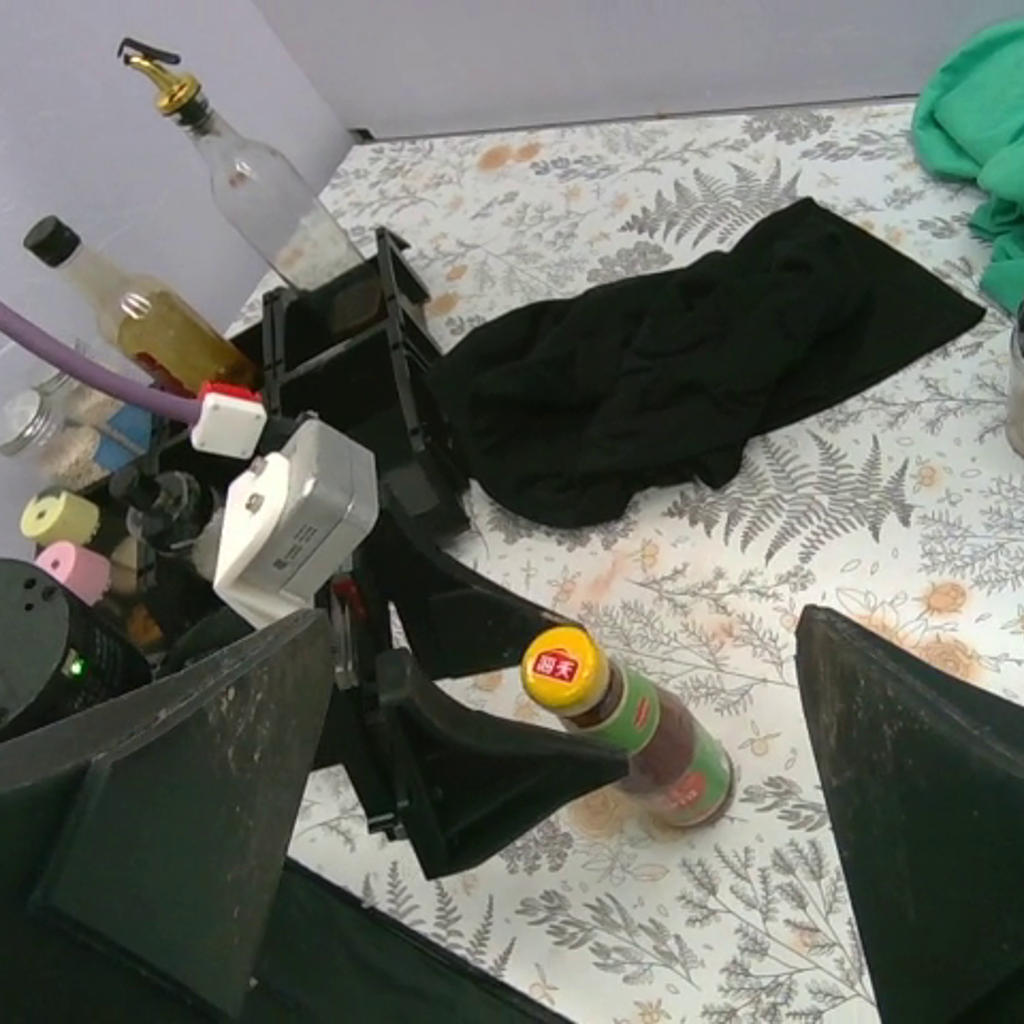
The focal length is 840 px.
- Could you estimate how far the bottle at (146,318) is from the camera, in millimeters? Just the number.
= 651
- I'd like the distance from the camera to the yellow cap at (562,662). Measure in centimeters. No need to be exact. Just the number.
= 32
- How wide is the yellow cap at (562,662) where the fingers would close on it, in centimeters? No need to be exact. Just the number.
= 3
